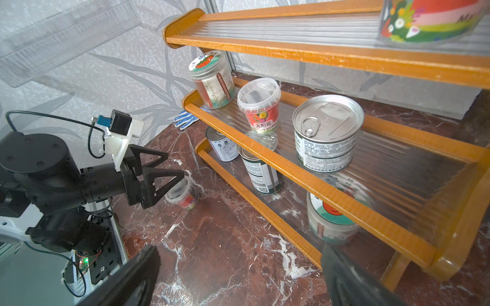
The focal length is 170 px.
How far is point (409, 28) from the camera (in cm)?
11.6
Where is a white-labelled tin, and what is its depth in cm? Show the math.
Pixel: (329, 117)
Endpoints: (325, 95), (334, 171)
Size in the image = sqrt((334 - 325)^2 + (171 - 95)^2) = 77 px
Physical size: about 9.3 cm
Depth = focal length * physical size / size in the image = 170 * 9.3 / 77 = 20.5 cm
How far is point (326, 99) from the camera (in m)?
0.223
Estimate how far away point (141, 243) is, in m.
0.432
